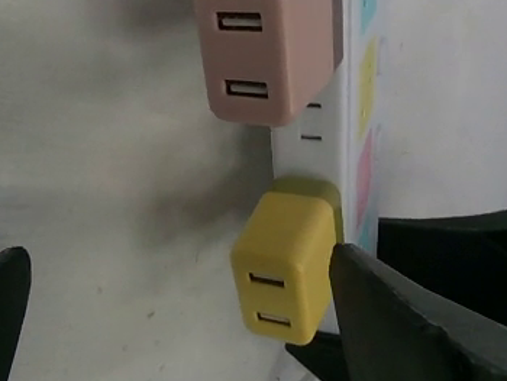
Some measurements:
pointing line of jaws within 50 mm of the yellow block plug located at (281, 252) yes
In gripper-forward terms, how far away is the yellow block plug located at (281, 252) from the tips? 1.3 cm in the pointing direction.
